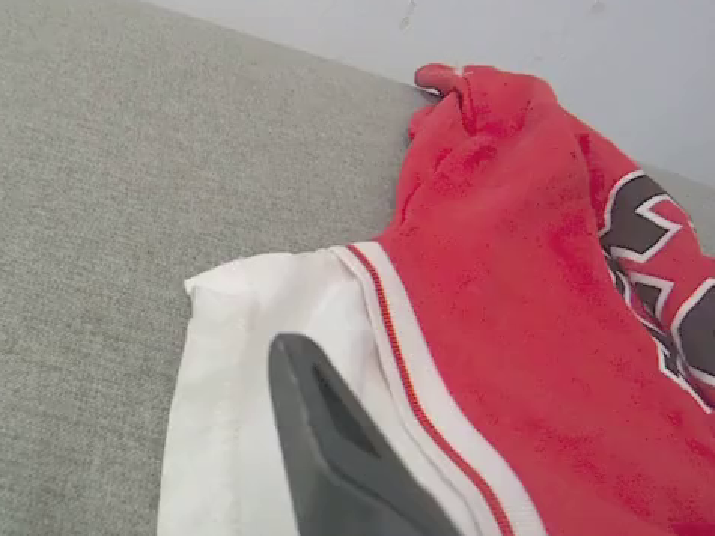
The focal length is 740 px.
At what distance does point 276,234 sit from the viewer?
9.87 inches

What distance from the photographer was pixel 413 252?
0.831 ft

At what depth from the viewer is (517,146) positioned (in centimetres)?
32.1

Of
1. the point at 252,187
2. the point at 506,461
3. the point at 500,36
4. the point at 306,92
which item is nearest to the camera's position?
the point at 506,461

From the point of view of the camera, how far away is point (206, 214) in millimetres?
244

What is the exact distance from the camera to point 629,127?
67.4 centimetres

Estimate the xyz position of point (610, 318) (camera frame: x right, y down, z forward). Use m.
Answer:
(0.078, 0.017, 0.264)

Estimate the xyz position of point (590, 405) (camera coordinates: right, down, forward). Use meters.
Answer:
(0.063, 0.039, 0.230)

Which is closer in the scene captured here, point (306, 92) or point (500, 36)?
point (306, 92)

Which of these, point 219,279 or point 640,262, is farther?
point 640,262

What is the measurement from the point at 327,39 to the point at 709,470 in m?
0.452

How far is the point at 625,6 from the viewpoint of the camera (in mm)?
612

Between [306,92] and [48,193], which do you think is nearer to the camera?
[48,193]

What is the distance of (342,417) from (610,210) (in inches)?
9.47

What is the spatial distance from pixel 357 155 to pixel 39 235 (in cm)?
15.5

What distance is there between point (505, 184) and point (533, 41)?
0.365 meters

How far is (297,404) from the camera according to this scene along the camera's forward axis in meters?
0.096

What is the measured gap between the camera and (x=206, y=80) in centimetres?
32.9

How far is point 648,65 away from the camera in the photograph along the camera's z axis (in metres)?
0.644

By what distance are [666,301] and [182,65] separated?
212mm

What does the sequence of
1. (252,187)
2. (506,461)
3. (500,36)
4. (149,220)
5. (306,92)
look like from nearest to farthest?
(506,461)
(149,220)
(252,187)
(306,92)
(500,36)

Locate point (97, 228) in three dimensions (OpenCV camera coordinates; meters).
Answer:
(-0.078, -0.013, 0.215)

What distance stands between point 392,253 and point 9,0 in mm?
217
